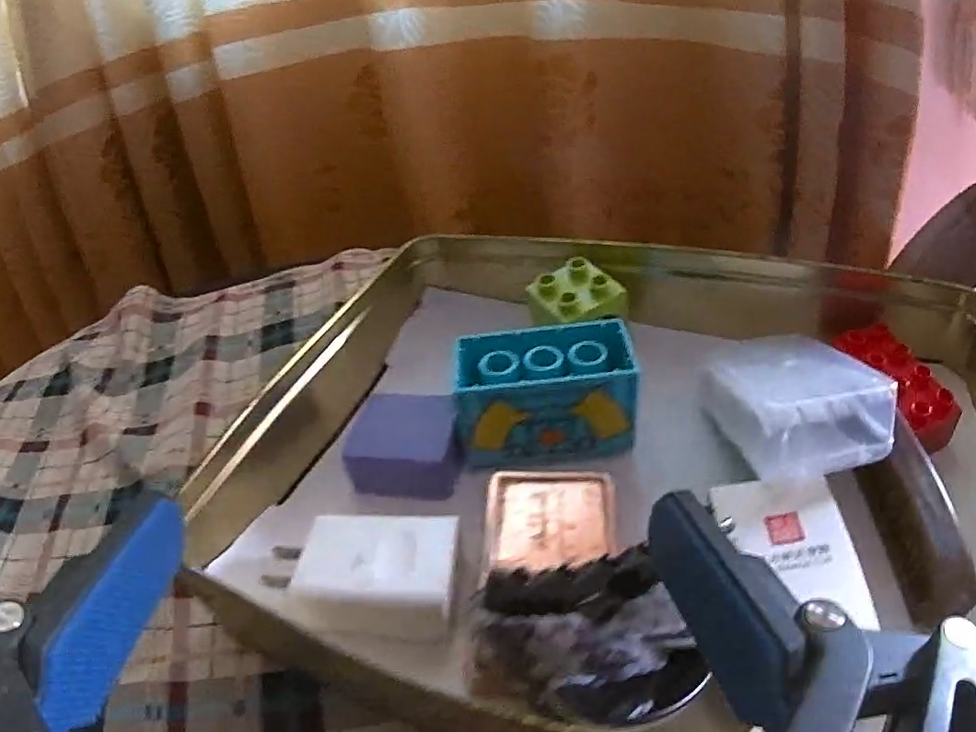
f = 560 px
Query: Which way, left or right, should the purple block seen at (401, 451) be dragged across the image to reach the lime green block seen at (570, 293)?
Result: right
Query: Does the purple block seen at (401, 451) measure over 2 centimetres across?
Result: yes
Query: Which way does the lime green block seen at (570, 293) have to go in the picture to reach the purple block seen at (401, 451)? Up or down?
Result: down
